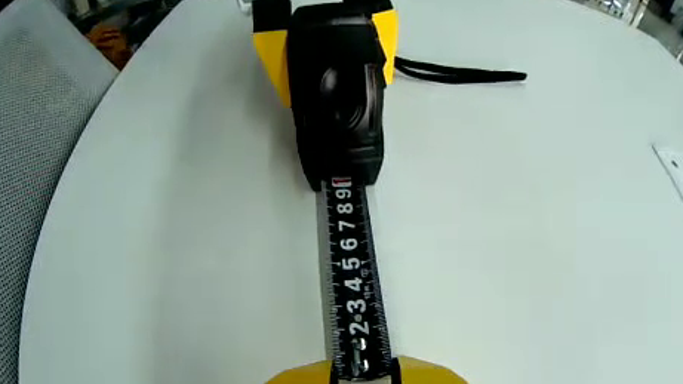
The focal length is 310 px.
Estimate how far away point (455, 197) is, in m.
0.173
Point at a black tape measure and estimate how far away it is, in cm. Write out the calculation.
Location: (357, 315)
Edge pixels: (329, 282), (376, 275)
Apparent size = sqrt((376 - 329)^2 + (282 - 275)^2) = 48 px
Real size ≈ 2.0 cm
Distance = focal length * real size / apparent size = 310 * 2.0 / 48 = 12.9 cm
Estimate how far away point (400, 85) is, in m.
0.225
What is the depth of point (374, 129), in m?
0.150
